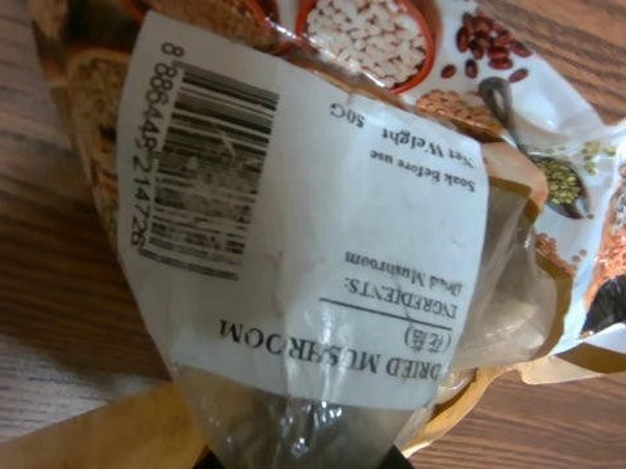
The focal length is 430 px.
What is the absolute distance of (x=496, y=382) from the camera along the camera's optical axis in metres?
0.199

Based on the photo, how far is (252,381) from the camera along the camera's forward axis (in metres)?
0.065

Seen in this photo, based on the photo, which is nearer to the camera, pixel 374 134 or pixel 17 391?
pixel 374 134

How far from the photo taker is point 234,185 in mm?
65

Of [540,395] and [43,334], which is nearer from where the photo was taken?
[43,334]

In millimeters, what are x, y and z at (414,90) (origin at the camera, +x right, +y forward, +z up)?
(34, 143, 49)

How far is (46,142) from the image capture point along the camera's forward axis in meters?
0.118

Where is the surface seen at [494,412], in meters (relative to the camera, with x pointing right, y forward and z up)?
(0.088, 0.205, -0.087)

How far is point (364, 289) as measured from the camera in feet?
0.220

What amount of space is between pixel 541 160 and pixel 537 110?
1.9 cm

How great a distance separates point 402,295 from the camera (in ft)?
0.227

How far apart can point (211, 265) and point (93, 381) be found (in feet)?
0.350

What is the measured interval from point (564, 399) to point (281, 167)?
0.739 feet

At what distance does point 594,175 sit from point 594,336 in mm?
68

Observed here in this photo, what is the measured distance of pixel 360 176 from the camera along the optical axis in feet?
0.222

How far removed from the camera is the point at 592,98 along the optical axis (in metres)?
0.167
